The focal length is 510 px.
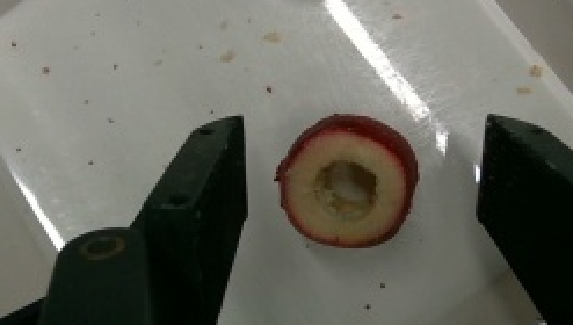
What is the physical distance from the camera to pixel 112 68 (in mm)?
138

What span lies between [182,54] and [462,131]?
0.075 metres

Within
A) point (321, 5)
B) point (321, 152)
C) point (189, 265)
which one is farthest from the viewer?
point (321, 5)

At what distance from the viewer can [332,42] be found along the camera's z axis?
12.8 cm

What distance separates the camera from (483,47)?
121 millimetres

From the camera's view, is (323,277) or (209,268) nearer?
(209,268)

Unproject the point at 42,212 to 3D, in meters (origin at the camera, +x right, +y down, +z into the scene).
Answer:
(-0.065, 0.013, 0.140)

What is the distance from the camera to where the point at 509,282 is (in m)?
0.117

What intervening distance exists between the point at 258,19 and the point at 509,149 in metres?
0.075

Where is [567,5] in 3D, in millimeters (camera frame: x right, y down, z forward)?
(62, -34, 104)

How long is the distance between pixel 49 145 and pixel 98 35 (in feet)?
0.106

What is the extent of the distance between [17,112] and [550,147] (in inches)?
5.23

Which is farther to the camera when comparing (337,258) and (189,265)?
(337,258)

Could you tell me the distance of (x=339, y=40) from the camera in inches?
5.01

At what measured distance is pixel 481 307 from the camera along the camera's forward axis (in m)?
0.117

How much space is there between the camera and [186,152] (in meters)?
0.085

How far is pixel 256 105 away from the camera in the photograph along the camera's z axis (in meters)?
0.131
